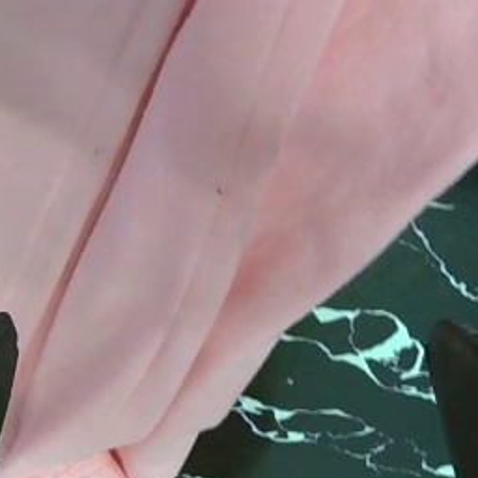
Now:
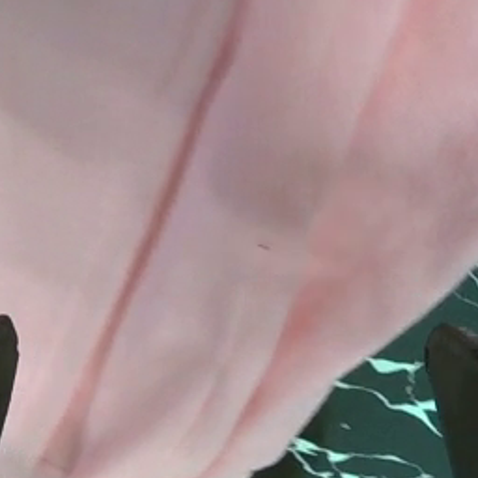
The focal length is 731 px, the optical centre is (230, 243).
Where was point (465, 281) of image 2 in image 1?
[406, 228]
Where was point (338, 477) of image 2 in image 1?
[284, 436]
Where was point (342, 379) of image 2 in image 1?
[287, 332]
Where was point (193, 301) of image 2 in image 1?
[143, 249]
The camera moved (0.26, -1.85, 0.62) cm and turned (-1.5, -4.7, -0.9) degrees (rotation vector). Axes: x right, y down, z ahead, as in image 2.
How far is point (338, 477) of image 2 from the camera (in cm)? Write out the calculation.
Match in image 1: (284, 436)
Lens distortion: small
Corrected for the turn = (284, 436) rotated by (1.5, 4.7, 0.9) degrees = (341, 419)
Shift in y = 419 - 477 = -58 px
Pixels from centre = 419 - 243 = 176 px
Depth = (focal length * move down - pixels from centre * move ahead) / shift = (731 * (-1.85) - 176 * 0.62) / (-58) = (-1352.35 - 109.12) / (-58) = -1461.47 / (-58) = 25.2 cm
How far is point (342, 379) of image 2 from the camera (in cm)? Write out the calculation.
Match in image 1: (287, 332)
Lens distortion: small
Corrected for the turn = (287, 332) rotated by (1.5, 4.7, 0.9) degrees = (346, 315)
Shift in y = 315 - 379 = -64 px
Pixels from centre = 315 - 243 = 72 px
Depth = (focal length * move down - pixels from centre * move ahead) / shift = (731 * (-1.85) - 72 * 0.62) / (-64) = (-1352.35 - 44.64) / (-64) = -1396.99 / (-64) = 21.8 cm
